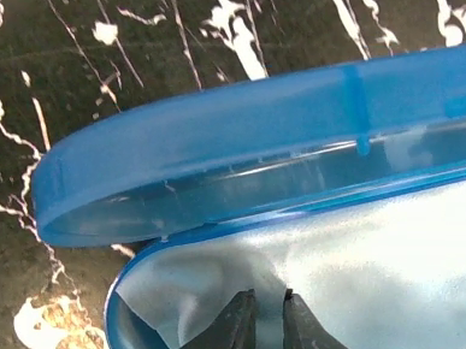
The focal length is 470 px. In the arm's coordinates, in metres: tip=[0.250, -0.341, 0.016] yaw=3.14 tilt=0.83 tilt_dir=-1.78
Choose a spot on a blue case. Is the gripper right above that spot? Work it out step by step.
Blue case: pixel (195, 167)
Where the gripper would land: (267, 305)
Offset right in the picture ≈ -0.026 m
Offset up in the picture ≈ 0.036 m
Picture right, in the arm's axes = (cos(yaw), sin(yaw)) = (cos(3.14), sin(3.14)) = (-1.000, 0.002)
Picture up, in the arm's axes = (-sin(yaw), cos(yaw)) = (-0.002, -1.000)
Move = offset right · picture right + offset up · picture up = -0.026 · (-1.000, 0.002) + 0.036 · (-0.002, -1.000) = (0.026, -0.036) m
Goal = tip + move = (0.250, -0.341) + (0.026, -0.036) = (0.276, -0.377) m
Length of the move = √(0.026² + (-0.036)²) = 0.044 m
Lined up (within 0.02 m)? 0.044 ≥ 0.02, so no
